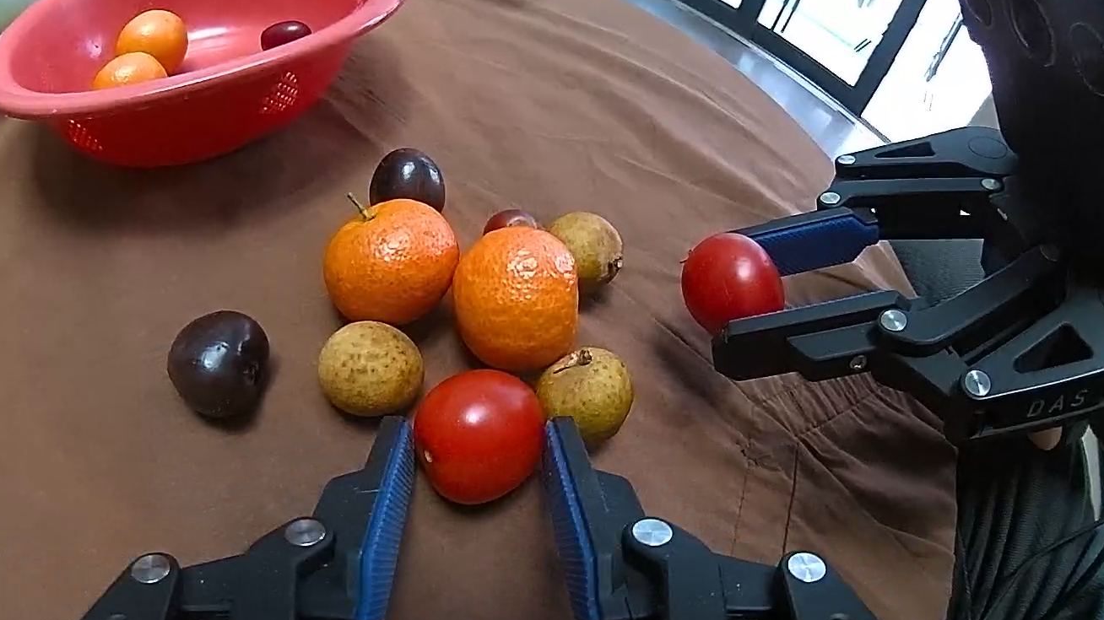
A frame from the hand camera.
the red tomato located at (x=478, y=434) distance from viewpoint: 0.11 m
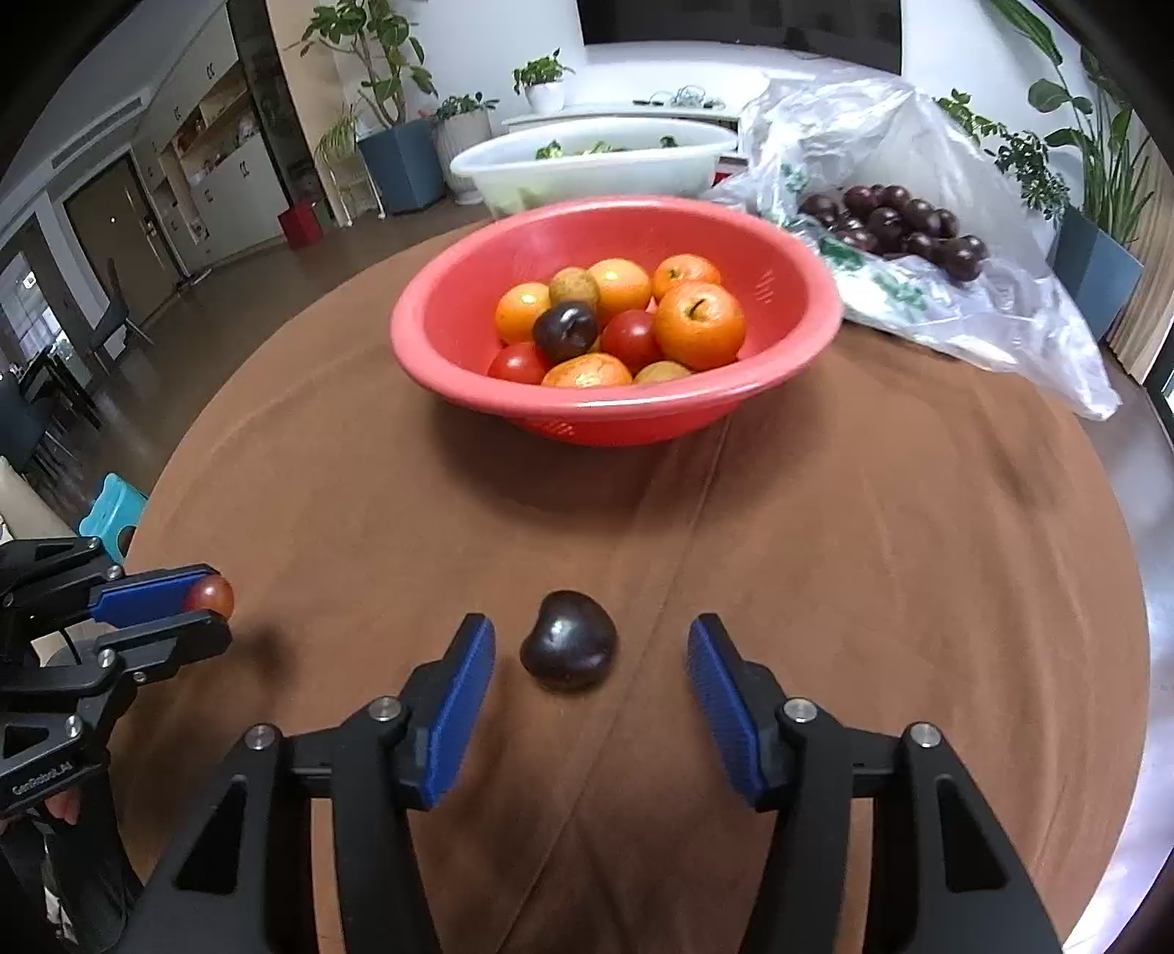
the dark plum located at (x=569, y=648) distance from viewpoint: 0.12 m
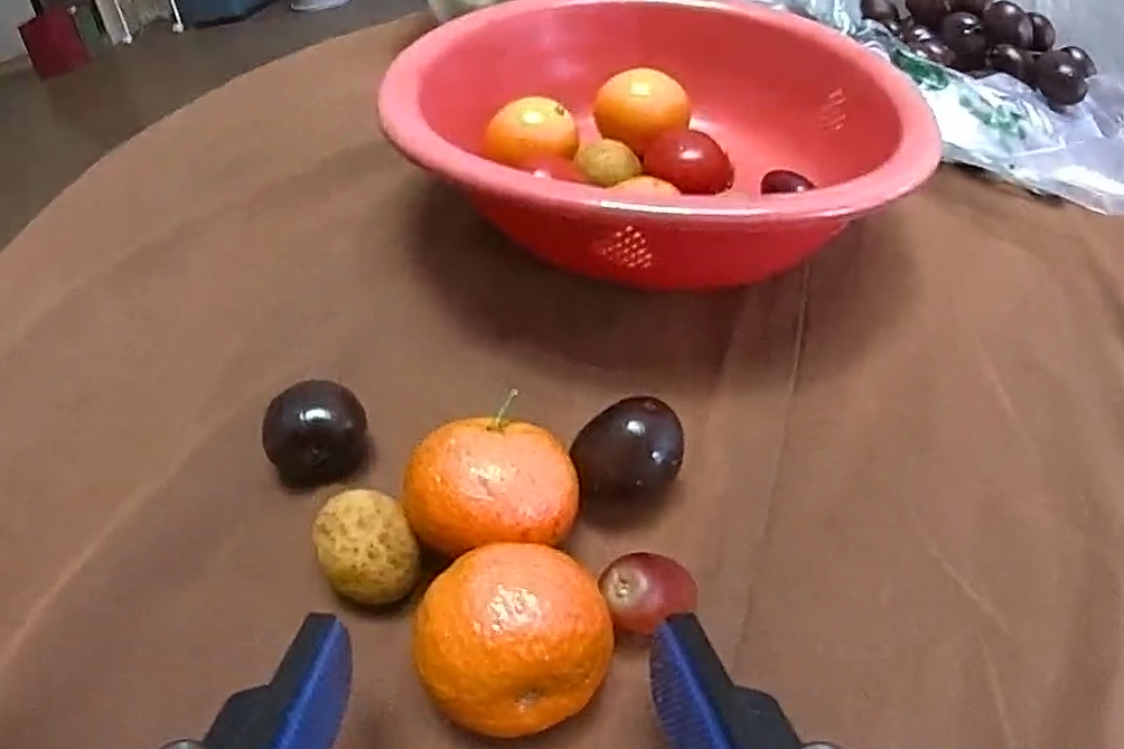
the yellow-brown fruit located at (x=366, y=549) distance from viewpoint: 0.15 m
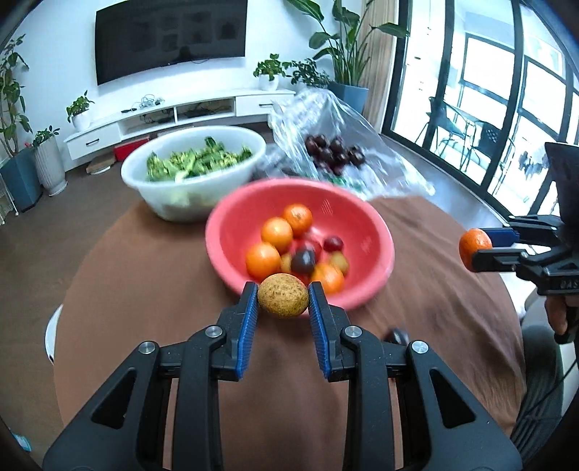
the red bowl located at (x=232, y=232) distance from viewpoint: 0.25 m
